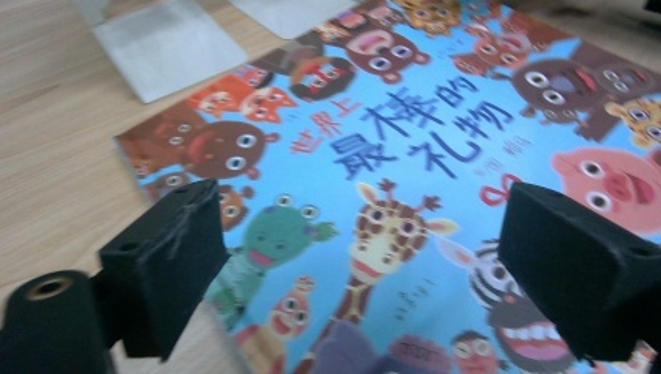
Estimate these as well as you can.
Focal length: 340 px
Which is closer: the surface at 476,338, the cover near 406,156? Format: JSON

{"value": "surface at 476,338"}

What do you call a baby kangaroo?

A joey

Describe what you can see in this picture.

A blue picture book cover with cartoon animals and Chinese writing lies on a light wooden surface, with two dark gripper fingers in front of it and some pale flat objects behind.

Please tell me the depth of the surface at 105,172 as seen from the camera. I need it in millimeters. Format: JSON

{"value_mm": 201}

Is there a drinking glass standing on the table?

No, there is no drinking glass in view.

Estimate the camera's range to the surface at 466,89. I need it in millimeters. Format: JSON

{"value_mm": 214}

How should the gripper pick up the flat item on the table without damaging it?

Grip it gently by an edge and lift slowly so it doesn't bend or crease.

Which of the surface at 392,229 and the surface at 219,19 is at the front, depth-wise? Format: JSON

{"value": "surface at 392,229"}

